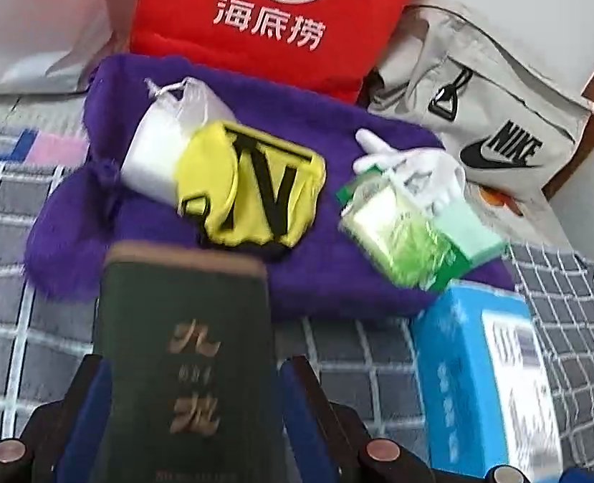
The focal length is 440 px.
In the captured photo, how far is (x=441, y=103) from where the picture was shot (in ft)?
1.454

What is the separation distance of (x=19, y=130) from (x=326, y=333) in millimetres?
266

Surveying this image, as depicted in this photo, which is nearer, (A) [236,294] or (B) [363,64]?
(A) [236,294]

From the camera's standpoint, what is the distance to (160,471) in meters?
0.135

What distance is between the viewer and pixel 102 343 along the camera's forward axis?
0.158m

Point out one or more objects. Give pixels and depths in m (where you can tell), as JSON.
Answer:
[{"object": "flat pack", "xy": [188, 438], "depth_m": 0.147}, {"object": "carton", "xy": [482, 374], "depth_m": 0.245}, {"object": "towel", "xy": [317, 274]}]

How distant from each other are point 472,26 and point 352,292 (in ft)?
1.054

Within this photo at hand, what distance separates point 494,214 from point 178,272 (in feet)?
1.426

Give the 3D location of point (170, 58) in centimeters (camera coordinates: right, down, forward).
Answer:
(-10.0, -15.6, 33.9)

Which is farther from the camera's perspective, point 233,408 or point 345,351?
point 345,351

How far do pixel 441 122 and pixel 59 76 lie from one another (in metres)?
0.374

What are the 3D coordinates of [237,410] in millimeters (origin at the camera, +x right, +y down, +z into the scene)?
(-21, 66, 163)

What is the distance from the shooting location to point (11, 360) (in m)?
0.179

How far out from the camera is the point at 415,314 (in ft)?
1.024

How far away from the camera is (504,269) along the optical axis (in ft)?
1.177

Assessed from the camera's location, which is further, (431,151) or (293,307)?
(431,151)

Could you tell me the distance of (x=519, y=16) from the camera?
20.00 inches

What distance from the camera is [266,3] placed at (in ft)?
1.090
